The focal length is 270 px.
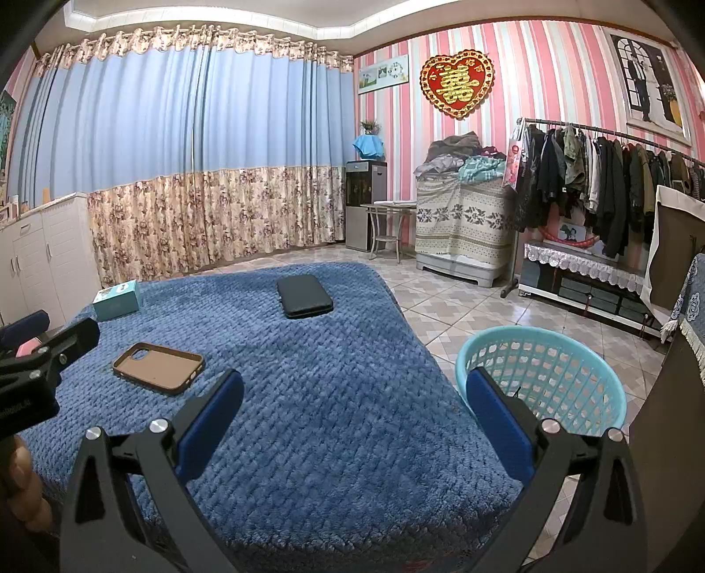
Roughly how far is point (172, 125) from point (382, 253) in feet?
8.374

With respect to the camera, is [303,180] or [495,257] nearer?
[495,257]

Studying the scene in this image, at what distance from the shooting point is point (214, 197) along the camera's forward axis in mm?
2271

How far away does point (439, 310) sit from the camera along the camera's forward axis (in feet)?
5.358

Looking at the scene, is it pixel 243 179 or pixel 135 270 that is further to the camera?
pixel 243 179

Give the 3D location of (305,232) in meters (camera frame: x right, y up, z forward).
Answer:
(-0.566, 0.658, 3.065)

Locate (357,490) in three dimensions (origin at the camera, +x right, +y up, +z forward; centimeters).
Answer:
(0.3, -15.3, 16.4)

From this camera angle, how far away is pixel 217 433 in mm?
77

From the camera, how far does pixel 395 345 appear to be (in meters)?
0.361

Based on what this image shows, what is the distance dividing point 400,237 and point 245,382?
2.743m

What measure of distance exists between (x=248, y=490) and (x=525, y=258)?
7.117ft

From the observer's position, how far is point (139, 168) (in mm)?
1638

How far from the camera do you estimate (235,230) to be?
2536 mm

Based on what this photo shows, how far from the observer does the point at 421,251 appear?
235.4cm

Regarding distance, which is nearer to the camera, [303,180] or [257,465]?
[257,465]

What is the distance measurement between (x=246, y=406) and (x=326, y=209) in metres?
3.091

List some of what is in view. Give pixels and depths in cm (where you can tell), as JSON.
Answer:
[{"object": "clothes rack", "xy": [594, 176]}, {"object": "light-blue basket", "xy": [547, 352], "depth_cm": 35.8}, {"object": "black pouch", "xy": [304, 296], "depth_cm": 47.7}, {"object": "teal box", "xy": [117, 300]}, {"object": "blue blanket", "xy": [334, 423], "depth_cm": 23.2}, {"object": "brown phone case", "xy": [159, 366], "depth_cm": 28.4}]

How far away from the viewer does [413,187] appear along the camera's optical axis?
2779 mm
